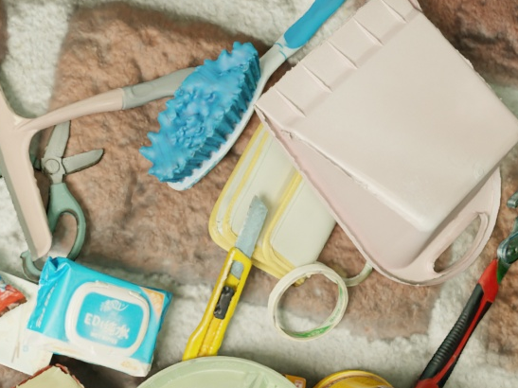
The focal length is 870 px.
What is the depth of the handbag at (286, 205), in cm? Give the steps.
Opposite edges: (275, 138), (217, 245)
Physical size ≈ 12.6 cm
Size in pixels = √((275 - 217)² + (245 - 138)²) = 122 px
Depth = focal length × physical size / size in pixels = 870 × 12.6 / 122 = 89.9 cm
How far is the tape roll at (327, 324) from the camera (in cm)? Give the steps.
Opposite edges: (267, 300), (348, 300)
Physical size ≈ 8.3 cm
Size in pixels = 348 - 267 = 81 px
Depth = focal length × physical size / size in pixels = 870 × 8.3 / 81 = 89.1 cm
